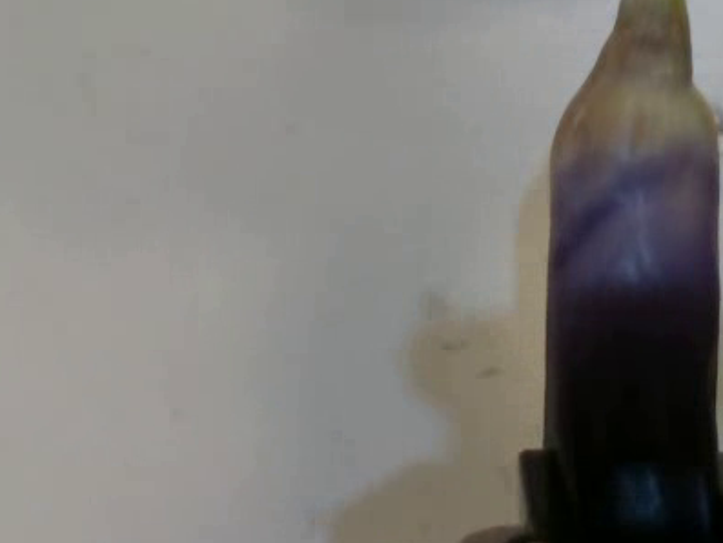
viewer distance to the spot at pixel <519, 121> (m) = 0.290
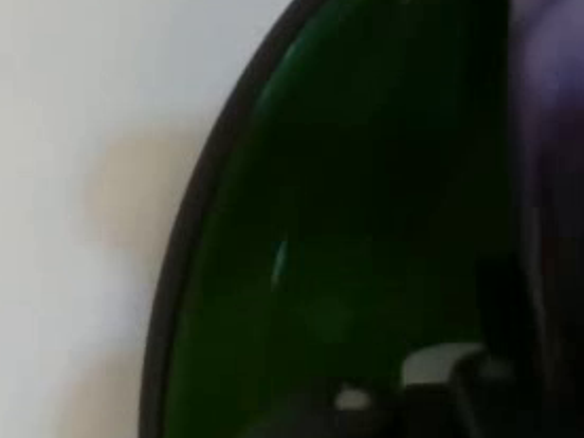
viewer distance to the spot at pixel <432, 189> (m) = 0.228
